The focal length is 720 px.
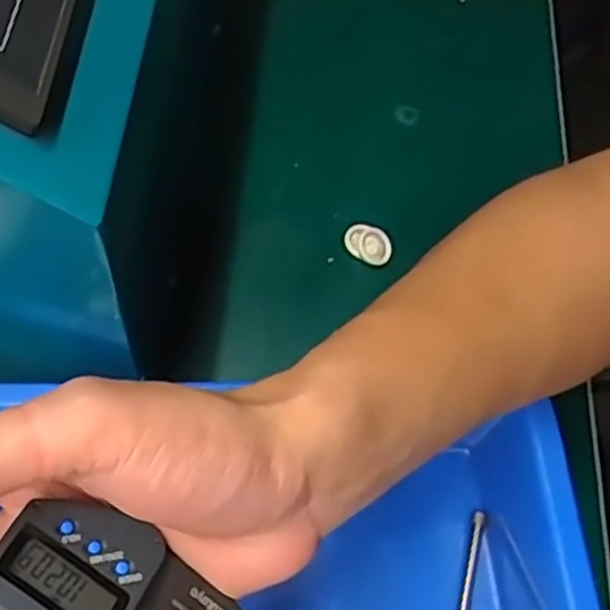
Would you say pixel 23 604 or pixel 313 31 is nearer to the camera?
pixel 23 604

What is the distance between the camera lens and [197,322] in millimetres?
419

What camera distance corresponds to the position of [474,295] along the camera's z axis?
25.6cm

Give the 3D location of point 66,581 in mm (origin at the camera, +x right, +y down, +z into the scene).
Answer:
(-64, 75, 184)

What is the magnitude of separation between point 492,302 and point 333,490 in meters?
0.091

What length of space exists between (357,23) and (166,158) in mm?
174

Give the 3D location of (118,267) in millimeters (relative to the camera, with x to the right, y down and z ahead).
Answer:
(-110, -22, 415)

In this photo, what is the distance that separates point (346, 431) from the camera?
0.205m

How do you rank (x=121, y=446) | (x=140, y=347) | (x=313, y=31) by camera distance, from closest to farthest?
(x=121, y=446) < (x=140, y=347) < (x=313, y=31)

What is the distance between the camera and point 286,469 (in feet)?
0.624

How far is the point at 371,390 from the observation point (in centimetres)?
21.5

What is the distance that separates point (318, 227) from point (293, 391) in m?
0.222

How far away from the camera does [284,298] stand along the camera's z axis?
1.340 ft

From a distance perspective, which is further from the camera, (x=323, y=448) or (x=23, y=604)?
(x=323, y=448)

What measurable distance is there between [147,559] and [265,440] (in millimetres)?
50

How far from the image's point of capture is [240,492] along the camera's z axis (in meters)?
0.180

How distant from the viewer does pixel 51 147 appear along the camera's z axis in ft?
0.663

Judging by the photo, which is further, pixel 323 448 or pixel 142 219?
pixel 142 219

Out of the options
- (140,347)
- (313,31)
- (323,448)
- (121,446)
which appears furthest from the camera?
(313,31)

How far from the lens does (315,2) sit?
50.5 cm

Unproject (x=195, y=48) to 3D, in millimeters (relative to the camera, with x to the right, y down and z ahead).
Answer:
(-70, -160, 457)

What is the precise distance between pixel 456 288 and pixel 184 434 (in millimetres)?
121

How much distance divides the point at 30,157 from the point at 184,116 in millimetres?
258
